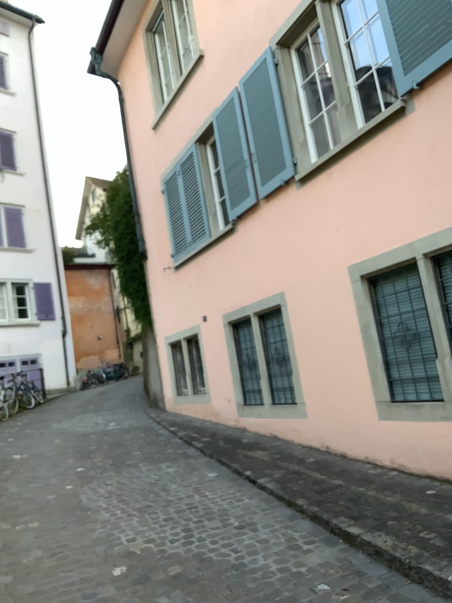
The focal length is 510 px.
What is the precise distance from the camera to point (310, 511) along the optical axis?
3.74 m

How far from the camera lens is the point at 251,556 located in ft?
10.6

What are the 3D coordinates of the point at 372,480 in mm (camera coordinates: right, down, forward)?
(1158, 1442, 4055)

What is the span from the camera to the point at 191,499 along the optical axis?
433 centimetres

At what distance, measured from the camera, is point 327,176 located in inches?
192

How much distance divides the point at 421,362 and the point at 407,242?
979 mm

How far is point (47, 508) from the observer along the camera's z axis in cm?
438

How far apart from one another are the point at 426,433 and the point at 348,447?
3.34ft

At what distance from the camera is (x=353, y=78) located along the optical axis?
14.8ft

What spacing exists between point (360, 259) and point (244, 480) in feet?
7.50

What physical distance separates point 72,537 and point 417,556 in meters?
2.40

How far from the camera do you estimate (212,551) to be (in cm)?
335

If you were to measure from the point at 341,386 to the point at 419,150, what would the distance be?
2.27m

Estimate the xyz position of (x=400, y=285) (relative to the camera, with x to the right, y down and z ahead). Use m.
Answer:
(1.47, -0.13, 4.31)

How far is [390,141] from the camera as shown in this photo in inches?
163

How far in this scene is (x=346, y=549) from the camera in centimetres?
317

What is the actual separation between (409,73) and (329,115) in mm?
1058

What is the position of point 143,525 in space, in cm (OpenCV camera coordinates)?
(-63, 171, 387)
